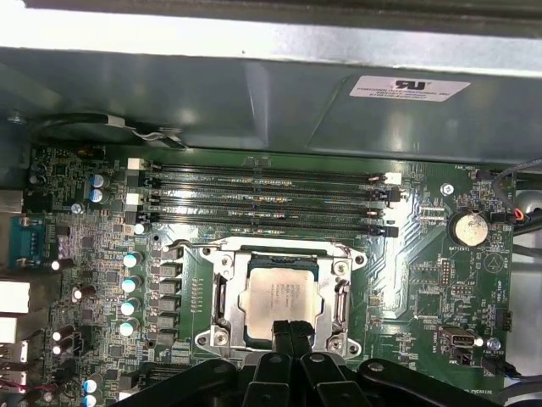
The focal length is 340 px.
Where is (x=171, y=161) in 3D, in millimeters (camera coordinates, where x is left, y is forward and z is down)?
(60, 207, -28)

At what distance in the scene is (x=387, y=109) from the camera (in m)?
0.119

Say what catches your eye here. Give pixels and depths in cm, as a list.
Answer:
- seated cpu (273, 290): 20.0 cm
- cpu cover (222, 290): 20.3 cm

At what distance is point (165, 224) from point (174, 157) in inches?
1.64

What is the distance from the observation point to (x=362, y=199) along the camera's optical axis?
0.204 metres

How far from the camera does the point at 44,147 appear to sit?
0.208m

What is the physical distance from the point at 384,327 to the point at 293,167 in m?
0.114

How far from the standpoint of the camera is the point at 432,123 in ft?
0.434

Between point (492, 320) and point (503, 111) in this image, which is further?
point (492, 320)

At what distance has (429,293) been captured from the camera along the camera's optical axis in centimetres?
20.8

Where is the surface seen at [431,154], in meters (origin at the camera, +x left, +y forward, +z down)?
(-0.095, 0.196, -0.031)

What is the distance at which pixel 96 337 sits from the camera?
0.208 m

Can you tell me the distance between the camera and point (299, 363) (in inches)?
4.54

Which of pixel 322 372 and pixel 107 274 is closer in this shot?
pixel 322 372

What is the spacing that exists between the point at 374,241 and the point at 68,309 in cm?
19.5

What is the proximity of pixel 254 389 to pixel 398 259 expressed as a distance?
14.5 cm

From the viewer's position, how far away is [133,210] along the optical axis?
19.0cm
